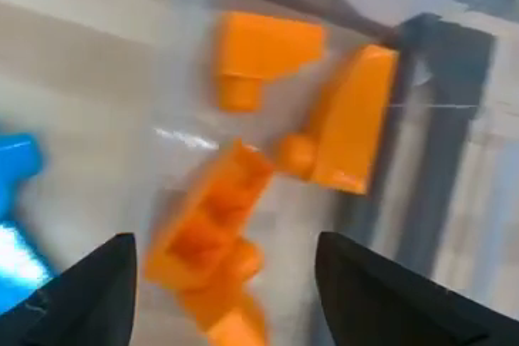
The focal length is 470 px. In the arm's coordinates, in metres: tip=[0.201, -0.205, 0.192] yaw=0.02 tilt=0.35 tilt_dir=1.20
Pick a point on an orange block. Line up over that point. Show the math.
Orange block: at (327, 154)
Going straight down, the gripper lands at: (168, 193)
Offset right in the picture ≈ 0.101 m
Offset up in the picture ≈ 0.027 m
Picture right, in the arm's axes = (cos(yaw), sin(yaw)) = (cos(0.02), sin(0.02)) = (1.000, 0.020)
Picture up, in the arm's axes = (-sin(yaw), cos(yaw)) = (-0.020, 1.000)
Move = offset right × picture right + offset up × picture up = 0.101 × (1.000, 0.020) + 0.027 × (-0.020, 1.000) = (0.100, 0.029) m
Goal = tip + move = (0.201, -0.205) + (0.100, 0.029) = (0.301, -0.176) m
Distance to move = √(0.100² + 0.029²) = 0.104 m
Lined up before moving (within 0.02 m)? 0.104 ≥ 0.02, so no
